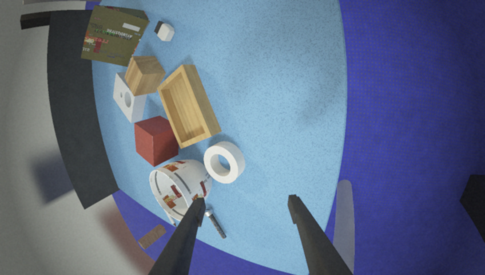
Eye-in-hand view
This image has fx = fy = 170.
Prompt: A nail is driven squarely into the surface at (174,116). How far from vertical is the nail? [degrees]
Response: 89

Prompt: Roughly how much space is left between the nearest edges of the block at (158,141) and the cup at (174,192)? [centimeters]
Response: 0.9

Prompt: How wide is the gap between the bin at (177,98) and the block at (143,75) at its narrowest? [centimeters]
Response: 1.9

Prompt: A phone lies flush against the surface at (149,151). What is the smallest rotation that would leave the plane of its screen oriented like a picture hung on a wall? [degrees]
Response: 90

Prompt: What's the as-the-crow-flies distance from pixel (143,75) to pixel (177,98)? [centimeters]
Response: 6.2

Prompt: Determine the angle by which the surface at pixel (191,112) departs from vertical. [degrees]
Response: 90

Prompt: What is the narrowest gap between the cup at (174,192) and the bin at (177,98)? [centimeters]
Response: 1.8

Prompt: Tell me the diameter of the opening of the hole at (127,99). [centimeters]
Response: 3.1

